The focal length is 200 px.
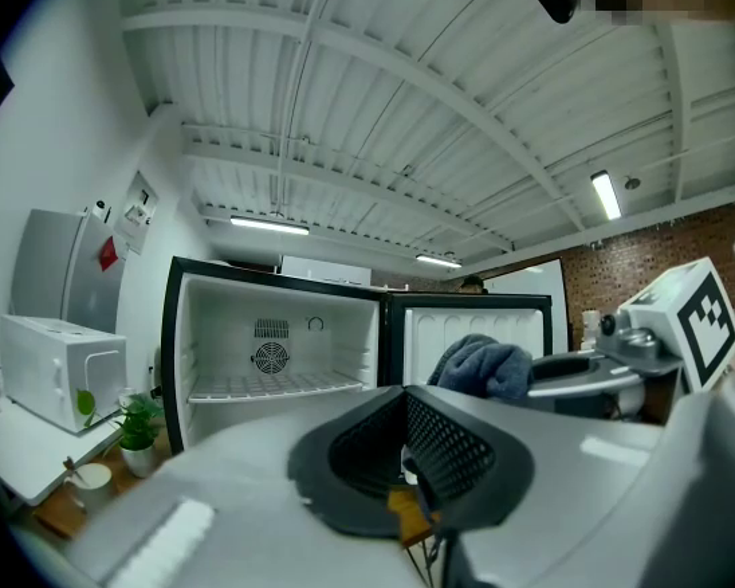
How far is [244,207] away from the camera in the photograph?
3.140 meters

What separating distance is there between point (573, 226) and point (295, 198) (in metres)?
4.724

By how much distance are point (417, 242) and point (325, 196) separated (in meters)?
2.070

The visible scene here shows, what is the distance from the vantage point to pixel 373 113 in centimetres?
142.1

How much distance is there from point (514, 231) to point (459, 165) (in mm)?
2024

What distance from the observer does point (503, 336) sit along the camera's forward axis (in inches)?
16.01

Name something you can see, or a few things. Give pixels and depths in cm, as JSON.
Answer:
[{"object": "fridge", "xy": [278, 357], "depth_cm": 51.5}]

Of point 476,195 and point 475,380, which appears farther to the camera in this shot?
point 476,195

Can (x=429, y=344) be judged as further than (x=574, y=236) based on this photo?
No

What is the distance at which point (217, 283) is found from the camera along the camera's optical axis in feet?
0.964

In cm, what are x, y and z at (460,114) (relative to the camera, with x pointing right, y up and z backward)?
(75.4, 156.4, -126.3)

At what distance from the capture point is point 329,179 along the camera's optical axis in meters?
2.242

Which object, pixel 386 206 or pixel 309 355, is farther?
pixel 386 206

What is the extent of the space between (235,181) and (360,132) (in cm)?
198.6

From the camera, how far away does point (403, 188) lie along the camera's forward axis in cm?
246.7

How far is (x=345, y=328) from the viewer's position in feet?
1.820

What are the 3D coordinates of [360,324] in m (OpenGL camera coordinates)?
(-0.019, -0.075, -0.503)

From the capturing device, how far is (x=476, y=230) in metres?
3.122
